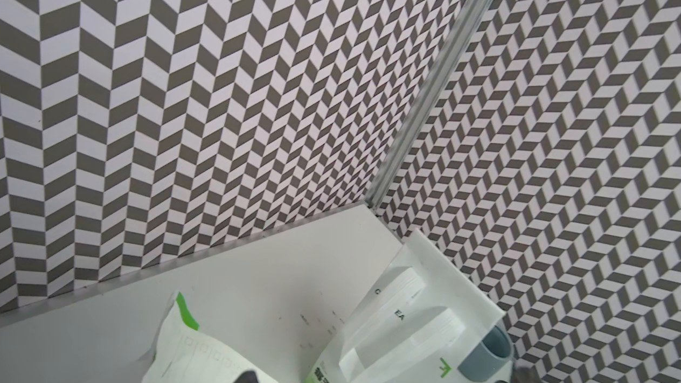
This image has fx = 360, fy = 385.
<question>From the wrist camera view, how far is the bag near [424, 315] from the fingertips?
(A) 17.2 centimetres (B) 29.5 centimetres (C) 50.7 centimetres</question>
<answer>B</answer>
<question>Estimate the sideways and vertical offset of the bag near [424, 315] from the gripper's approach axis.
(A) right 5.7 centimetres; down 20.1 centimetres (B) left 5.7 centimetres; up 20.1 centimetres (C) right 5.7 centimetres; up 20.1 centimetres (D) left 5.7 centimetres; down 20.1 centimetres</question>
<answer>A</answer>
